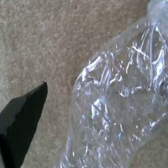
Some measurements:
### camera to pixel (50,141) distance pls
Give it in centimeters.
17.3 centimeters.

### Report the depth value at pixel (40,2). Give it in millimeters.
165 millimeters.

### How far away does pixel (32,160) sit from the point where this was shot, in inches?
7.2 inches.

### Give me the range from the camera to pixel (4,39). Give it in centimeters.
18.6 centimeters.

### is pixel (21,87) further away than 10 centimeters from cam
Yes.

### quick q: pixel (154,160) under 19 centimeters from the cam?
Yes.

